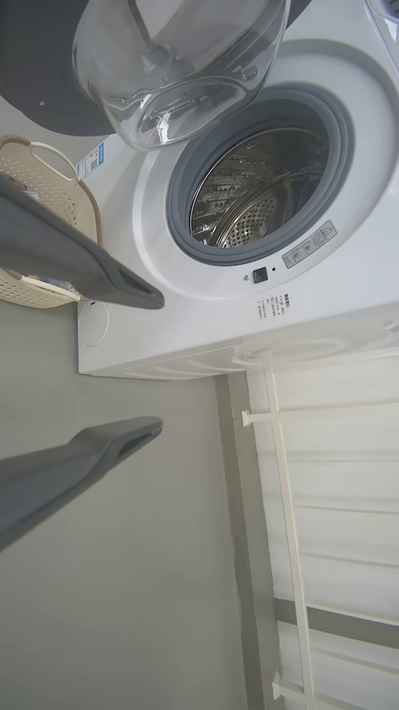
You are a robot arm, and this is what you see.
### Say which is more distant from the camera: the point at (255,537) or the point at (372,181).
The point at (255,537)

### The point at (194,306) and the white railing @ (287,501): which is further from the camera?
The white railing @ (287,501)

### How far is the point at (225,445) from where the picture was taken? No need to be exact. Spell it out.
One hundred sixteen centimetres

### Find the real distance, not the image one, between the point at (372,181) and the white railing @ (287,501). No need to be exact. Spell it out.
One hundred fourteen centimetres

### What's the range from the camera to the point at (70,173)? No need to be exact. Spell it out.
Fifty-six centimetres

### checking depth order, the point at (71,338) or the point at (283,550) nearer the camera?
The point at (71,338)

